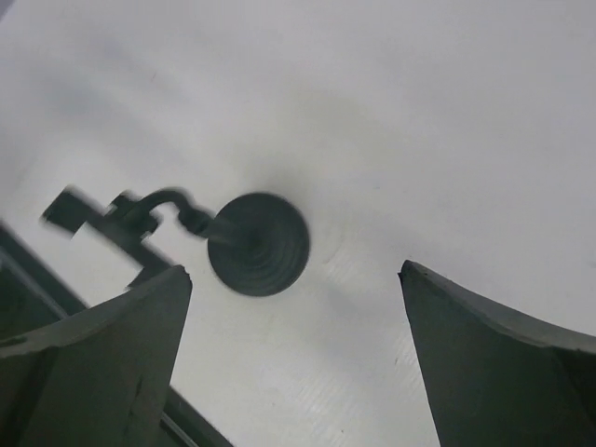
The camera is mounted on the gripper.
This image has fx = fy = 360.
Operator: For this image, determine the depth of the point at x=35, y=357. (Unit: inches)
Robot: 2.5 in.
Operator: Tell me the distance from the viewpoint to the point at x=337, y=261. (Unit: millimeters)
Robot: 368 mm.
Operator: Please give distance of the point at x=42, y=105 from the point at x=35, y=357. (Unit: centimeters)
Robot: 55.6 cm.
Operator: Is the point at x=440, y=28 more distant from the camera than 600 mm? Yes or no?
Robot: No.
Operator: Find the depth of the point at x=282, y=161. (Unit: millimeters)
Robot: 398 mm.
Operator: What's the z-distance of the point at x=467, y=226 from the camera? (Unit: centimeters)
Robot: 34.6 cm.
